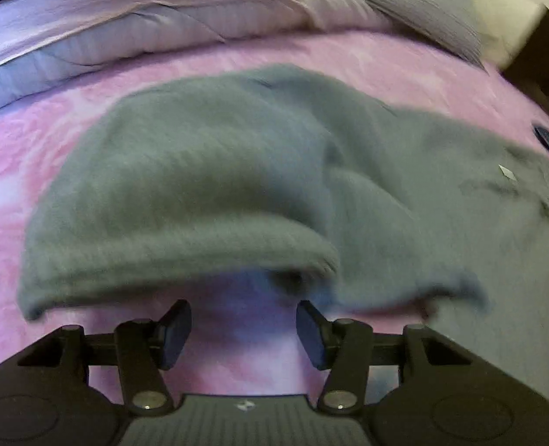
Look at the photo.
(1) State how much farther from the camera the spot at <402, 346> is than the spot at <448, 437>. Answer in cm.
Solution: ~4.4 centimetres
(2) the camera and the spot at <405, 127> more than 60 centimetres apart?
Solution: no
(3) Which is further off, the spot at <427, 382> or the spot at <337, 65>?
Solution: the spot at <337, 65>
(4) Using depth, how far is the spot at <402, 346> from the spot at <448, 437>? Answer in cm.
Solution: ~4.4 centimetres
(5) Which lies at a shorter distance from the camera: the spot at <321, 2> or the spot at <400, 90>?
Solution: the spot at <400, 90>
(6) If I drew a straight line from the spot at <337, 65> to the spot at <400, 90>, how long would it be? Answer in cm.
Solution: ~8.1 centimetres
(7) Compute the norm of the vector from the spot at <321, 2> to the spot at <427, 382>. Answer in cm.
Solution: ~59.1 centimetres
